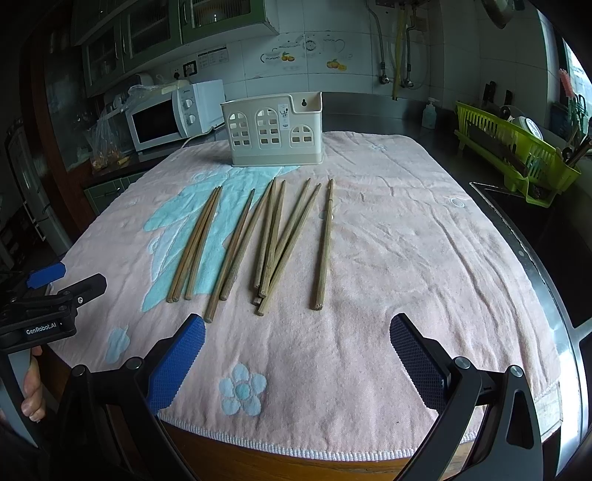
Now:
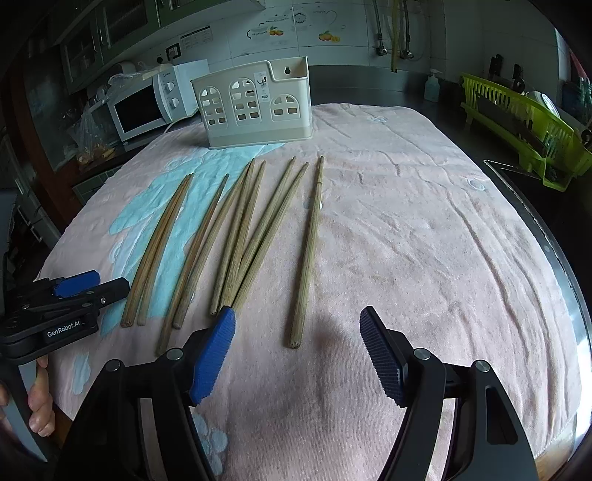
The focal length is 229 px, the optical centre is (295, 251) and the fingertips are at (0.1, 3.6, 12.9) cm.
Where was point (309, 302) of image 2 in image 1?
[327, 280]
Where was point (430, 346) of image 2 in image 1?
[414, 312]
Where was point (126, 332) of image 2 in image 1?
[172, 306]
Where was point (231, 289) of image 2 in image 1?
[270, 270]
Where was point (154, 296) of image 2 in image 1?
[199, 278]
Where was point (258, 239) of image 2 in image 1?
[286, 238]
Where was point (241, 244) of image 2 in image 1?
[274, 241]
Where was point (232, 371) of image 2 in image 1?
[271, 329]
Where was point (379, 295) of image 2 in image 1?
[377, 277]
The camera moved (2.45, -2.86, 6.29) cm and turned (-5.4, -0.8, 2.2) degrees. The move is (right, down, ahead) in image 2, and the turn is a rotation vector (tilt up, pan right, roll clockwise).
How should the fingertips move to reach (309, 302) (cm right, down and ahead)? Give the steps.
In image 1: (327, 280)
Lens distortion: small
With the camera's turn undone = (327, 280) rotated by (5.4, 0.8, -2.2) degrees = (331, 257)
Parallax in y = 257 − 302 = -45 px
Pixels from centre = 257 − 251 = 6 px
Depth = (focal length × move down − pixels from centre × move ahead) / parallax = (229 × (-2.86) − 6 × 6.29) / (-45) = (-654.94 − 37.74) / (-45) = -692.68 / (-45) = 15.4 cm
Right of the camera = (x − centre x) × depth / focal length = (309 − 295) × 15.4 / 229 = 0.9 cm
Down from the camera = (y − centre y) × depth / focal length = (302 − 251) × 15.4 / 229 = 3.4 cm
From the fingertips = (right, down, depth) − fingertips = (0.9, 3.4, 15.4) − (0.1, 3.6, 12.9) = (0.8, -0.2, 2.5) cm
If I closed now, would that point be between the fingertips? no
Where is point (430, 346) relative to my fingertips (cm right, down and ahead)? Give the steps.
In image 1: (414, 312)
Lens distortion: too large to triangulate
Depth ≈ 11.9 cm
Right of the camera ≈ 8.7 cm
Down from the camera ≈ 6.1 cm
From the fingertips = (right, down, depth) − fingertips = (8.7, 6.1, 11.9) − (0.1, 3.6, 12.9) = (8.6, 2.5, -1.0) cm
If I closed now, would that point be between the fingertips? no
